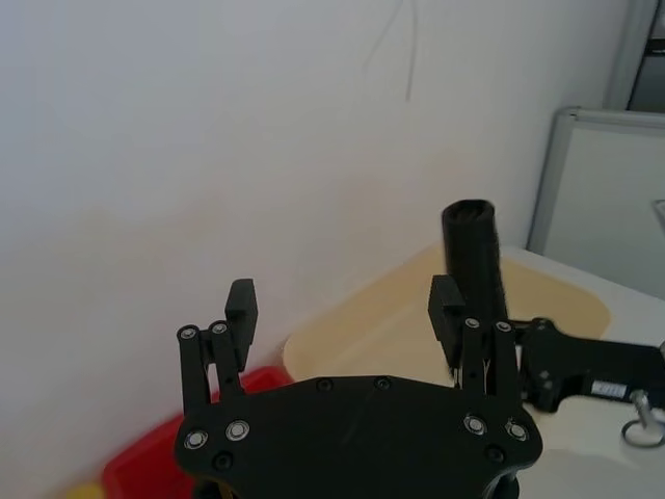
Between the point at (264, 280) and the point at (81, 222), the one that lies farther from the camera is the point at (264, 280).
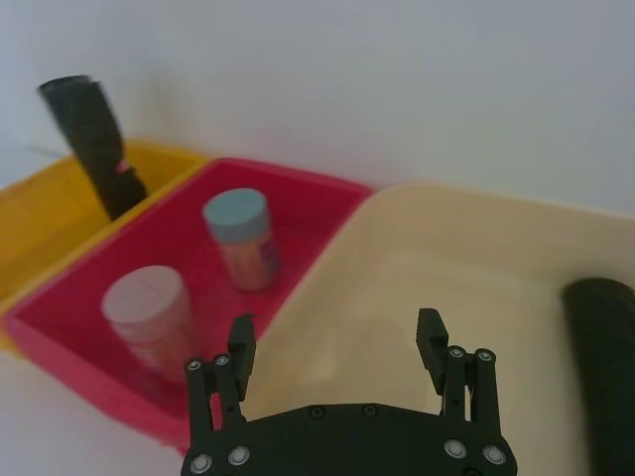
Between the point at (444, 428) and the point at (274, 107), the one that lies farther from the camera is the point at (274, 107).
